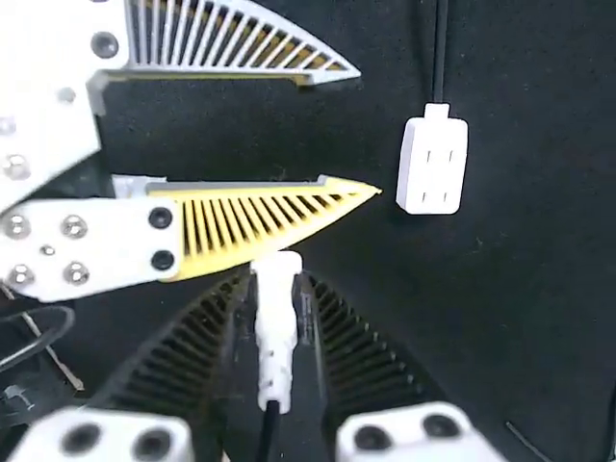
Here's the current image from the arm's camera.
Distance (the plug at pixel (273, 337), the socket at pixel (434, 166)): 0.15 m
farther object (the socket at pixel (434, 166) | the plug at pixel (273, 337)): The socket
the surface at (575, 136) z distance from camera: 0.25 m
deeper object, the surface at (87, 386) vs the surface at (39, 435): The surface at (87, 386)
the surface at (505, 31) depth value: 0.23 m
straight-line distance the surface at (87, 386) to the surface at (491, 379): 0.26 m
